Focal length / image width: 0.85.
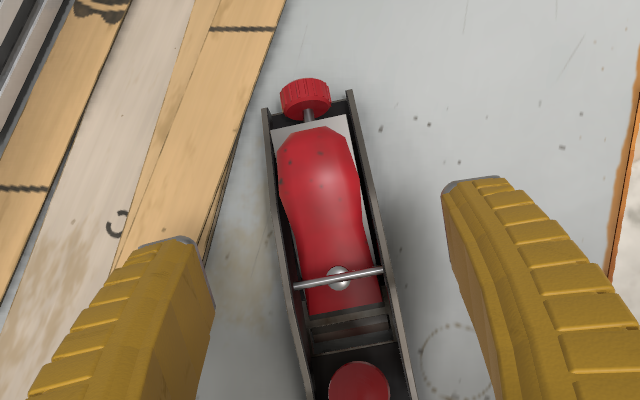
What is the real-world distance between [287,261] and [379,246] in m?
0.041

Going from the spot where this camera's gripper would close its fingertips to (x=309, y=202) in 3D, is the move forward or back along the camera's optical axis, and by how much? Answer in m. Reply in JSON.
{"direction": "forward", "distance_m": 0.070}

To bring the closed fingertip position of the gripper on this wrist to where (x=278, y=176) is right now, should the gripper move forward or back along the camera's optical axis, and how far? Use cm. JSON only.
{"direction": "forward", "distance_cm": 7.3}

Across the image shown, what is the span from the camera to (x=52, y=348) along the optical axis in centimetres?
27.1

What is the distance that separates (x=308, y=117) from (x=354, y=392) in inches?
5.03

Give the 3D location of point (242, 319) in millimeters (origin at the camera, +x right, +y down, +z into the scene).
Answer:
(-38, 58, 265)

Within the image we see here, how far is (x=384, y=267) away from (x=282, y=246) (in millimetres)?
46

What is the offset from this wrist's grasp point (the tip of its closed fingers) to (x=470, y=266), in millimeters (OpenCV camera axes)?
(32, -2, -47)

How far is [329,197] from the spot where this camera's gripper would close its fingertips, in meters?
0.071

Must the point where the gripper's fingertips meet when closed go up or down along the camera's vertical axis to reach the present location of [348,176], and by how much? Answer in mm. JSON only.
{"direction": "up", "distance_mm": 27}

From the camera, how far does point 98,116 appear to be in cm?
30.5

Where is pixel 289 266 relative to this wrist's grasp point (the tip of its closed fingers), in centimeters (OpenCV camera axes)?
(-1.5, 1.3, 7.5)

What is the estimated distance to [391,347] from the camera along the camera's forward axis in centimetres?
24.7

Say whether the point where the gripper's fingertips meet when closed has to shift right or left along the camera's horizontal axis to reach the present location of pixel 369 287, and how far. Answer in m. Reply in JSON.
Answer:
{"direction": "right", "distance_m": 0.021}

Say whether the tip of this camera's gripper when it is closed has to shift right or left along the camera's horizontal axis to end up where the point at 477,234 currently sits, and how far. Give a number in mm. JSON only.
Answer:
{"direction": "right", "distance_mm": 36}

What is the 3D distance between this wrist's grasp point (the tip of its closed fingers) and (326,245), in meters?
0.076

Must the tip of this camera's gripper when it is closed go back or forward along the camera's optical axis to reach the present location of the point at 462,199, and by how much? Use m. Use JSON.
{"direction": "back", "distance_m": 0.019}

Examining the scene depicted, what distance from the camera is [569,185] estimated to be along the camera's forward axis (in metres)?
0.264

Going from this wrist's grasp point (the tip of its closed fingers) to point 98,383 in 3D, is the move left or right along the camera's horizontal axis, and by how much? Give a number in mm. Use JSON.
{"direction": "left", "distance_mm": 42}

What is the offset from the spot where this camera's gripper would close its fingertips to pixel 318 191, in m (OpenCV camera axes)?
(-0.002, -0.021, 0.068)
